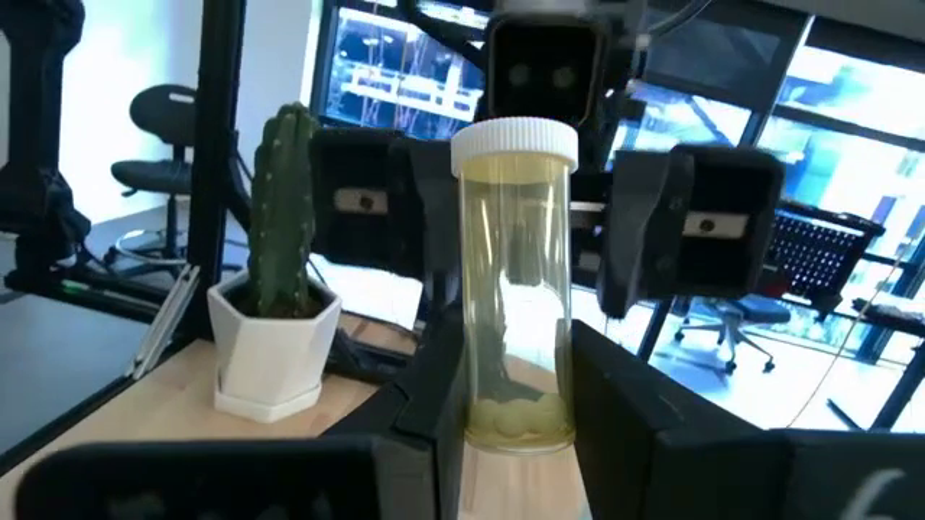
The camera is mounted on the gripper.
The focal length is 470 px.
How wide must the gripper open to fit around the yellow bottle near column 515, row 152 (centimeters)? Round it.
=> 2 centimeters.
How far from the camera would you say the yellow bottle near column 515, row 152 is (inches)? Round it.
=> 4 inches.
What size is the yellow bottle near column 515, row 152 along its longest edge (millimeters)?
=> 64 millimeters.
